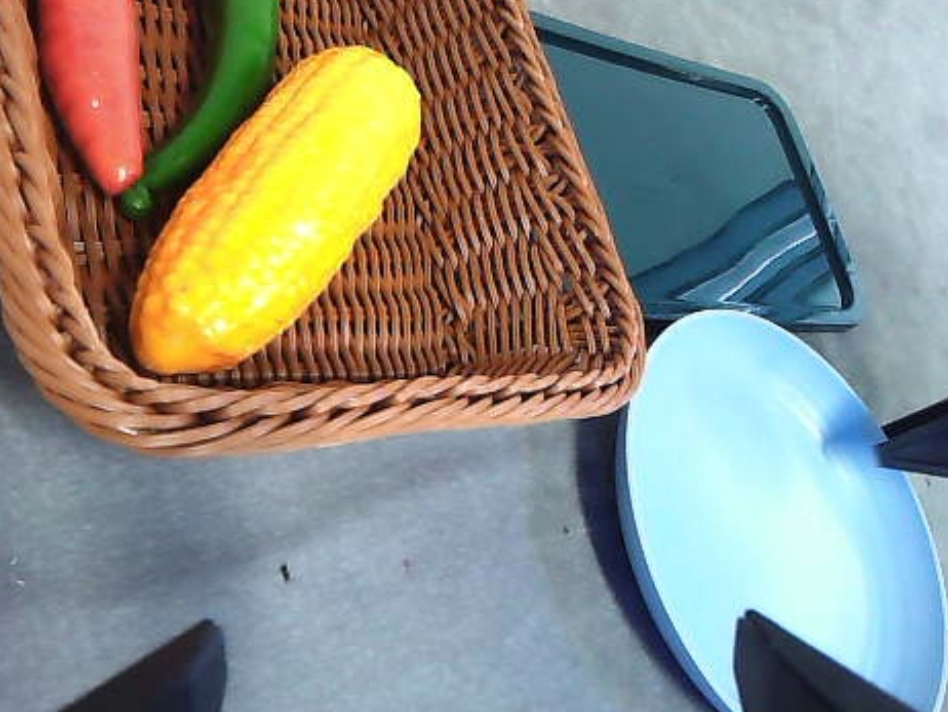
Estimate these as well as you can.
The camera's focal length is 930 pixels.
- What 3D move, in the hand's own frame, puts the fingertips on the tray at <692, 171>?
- 11.2 cm right / 1.9 cm up / 41.4 cm forward
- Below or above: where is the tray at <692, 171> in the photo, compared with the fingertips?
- Above
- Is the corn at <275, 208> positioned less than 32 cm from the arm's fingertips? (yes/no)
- Yes
